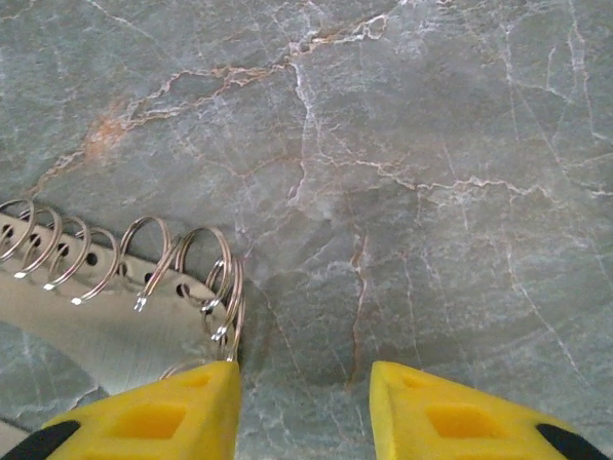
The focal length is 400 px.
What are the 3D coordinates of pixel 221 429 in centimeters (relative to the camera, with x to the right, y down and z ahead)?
(-1.6, 3.8, 7.7)

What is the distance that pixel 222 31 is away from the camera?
114 millimetres

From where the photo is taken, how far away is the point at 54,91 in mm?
123

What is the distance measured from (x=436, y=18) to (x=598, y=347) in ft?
0.305

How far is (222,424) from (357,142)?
75mm

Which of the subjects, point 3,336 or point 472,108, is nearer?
point 472,108

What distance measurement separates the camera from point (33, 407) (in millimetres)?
126

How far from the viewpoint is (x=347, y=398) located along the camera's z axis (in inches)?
4.32

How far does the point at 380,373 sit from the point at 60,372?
0.102 meters

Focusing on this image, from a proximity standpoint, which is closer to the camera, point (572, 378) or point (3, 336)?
point (572, 378)

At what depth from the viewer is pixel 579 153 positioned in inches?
3.91

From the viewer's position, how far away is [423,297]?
0.348 feet

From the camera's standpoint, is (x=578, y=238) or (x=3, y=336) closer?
(x=578, y=238)

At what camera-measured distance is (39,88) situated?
0.406 ft

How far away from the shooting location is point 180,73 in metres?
0.116

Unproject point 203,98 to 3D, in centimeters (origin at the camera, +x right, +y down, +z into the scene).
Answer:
(-3.0, -3.8, 11.5)

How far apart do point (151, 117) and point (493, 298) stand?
0.108 meters
